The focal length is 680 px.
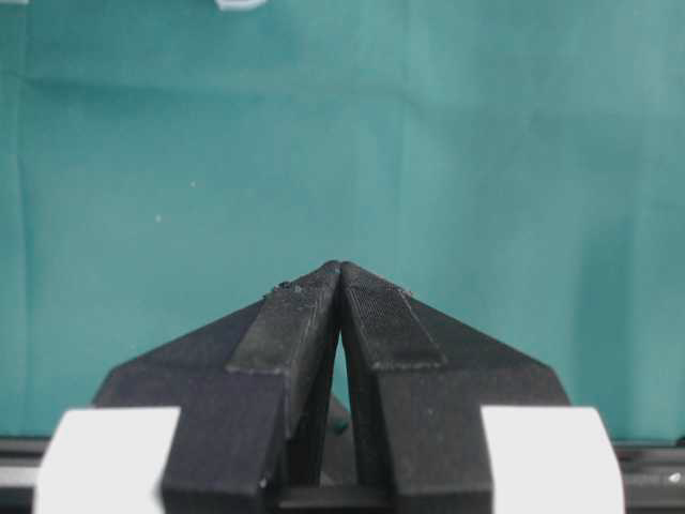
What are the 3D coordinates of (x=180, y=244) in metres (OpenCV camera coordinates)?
(-0.099, -0.005, 0.449)

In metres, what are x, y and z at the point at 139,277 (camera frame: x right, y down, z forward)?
(-0.126, 0.017, 0.448)

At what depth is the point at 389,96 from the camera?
1.475 feet

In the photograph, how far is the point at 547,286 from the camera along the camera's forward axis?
47.2cm

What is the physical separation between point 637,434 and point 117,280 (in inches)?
14.95

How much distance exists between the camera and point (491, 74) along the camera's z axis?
1.490ft

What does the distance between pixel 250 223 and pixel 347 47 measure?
0.131 meters

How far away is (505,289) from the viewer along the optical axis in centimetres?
47.0

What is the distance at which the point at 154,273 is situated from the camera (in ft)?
1.473

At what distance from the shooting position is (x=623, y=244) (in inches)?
18.63

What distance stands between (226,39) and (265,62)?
2.9 cm

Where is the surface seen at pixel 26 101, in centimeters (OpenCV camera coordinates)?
(-19.3, -9.6, 43.1)

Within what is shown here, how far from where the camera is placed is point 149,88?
43.7 centimetres

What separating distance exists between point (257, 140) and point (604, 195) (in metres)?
0.240

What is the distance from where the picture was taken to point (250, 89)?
442 millimetres

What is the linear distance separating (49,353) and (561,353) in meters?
0.349

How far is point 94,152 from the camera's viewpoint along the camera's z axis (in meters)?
0.438

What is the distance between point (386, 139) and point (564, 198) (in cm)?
13.0

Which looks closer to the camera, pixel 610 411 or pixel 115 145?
pixel 115 145

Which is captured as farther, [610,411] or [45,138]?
[610,411]
